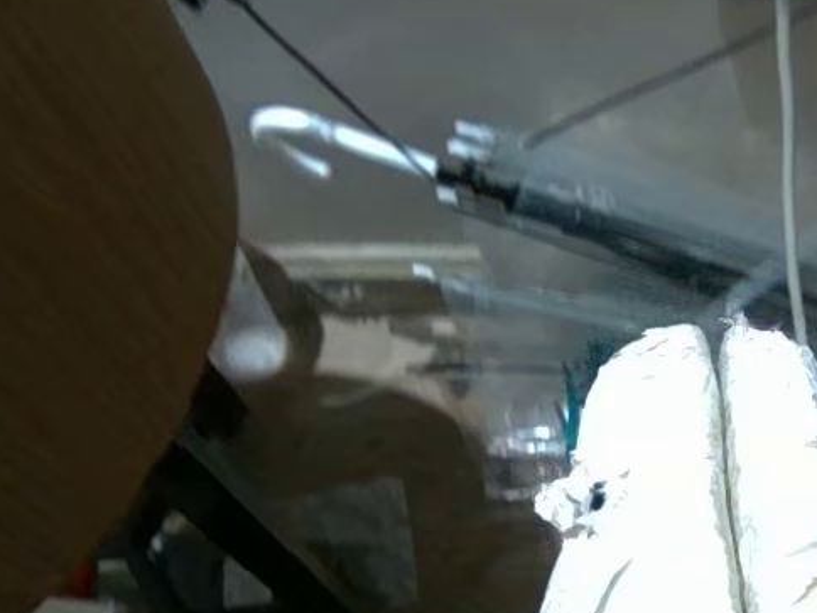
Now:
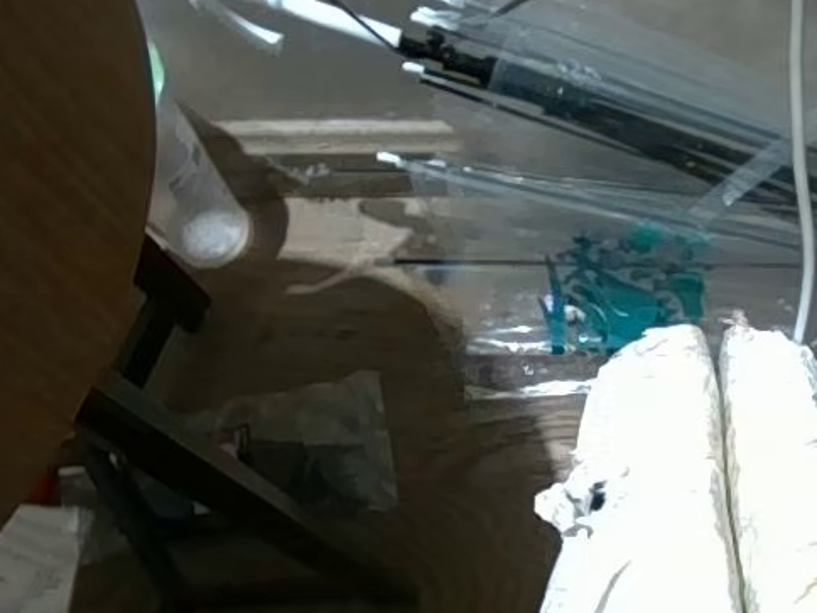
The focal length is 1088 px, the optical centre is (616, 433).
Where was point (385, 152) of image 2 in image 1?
[420, 267]
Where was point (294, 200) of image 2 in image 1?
[330, 320]
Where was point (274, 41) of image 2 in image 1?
[323, 172]
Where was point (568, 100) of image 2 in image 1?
[584, 222]
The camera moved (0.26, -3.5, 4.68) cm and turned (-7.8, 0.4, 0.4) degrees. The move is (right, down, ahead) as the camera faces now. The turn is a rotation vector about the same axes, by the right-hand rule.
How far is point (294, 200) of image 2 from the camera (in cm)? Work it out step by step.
Match in image 1: (330, 320)
Lens distortion: small
Without the rotation = (330, 320) rotated by (7.8, -0.4, -0.4) degrees = (314, 169)
Disparity in y = 169 - 200 = -31 px
Pixels from centre = 169 - 433 = -264 px
Depth = (focal length * move down - pixels from centre * move ahead) / disparity = (1088 * (-3.5) - (-264) * 4.68) / (-31) = (-3808 - (-1235.52)) / (-31) = -2572.48 / (-31) = 83.0 cm
